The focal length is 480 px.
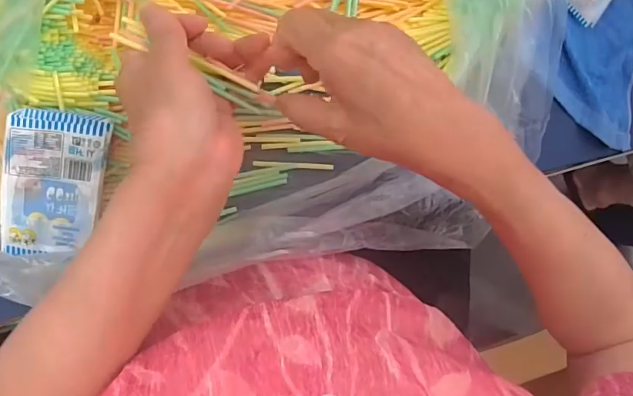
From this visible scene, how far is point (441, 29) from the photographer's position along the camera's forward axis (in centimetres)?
38.0

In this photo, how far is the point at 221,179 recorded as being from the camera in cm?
25.9

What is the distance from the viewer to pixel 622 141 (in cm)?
46.1

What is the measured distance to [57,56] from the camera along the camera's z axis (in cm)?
29.9

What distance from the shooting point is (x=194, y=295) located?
0.308 meters

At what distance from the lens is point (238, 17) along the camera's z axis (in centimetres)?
35.2

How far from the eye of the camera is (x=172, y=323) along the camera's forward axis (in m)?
0.298

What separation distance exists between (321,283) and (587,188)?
2.659 ft

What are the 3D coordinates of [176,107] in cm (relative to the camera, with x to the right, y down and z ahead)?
(-7.2, -4.9, 23.9)

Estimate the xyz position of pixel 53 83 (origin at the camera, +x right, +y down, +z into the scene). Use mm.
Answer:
(-184, -90, 299)

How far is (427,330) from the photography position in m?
0.313

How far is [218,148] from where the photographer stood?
254 mm

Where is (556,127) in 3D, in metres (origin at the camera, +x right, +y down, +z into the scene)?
(0.258, -0.082, 0.460)
